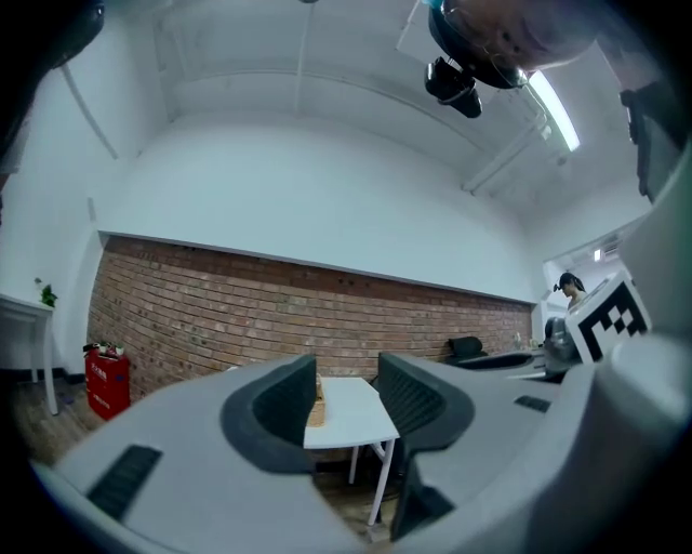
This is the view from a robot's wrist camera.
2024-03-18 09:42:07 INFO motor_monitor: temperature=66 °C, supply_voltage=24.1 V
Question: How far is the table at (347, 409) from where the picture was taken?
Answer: 0.531 m

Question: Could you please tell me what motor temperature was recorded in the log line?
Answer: The recorded motor temperature was 66 °C.

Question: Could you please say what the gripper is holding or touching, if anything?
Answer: The gripper does not appear to be holding anything, as its jaws are open with a gap between them.

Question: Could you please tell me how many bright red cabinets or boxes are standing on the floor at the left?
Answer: There is one red cabinet or box on the floor at the left.

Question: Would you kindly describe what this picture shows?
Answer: This is a fisheye view past a gripper's two open jaws into a room with a brick and white wall, white tables, a red box on the floor at the left, and a person at the right.

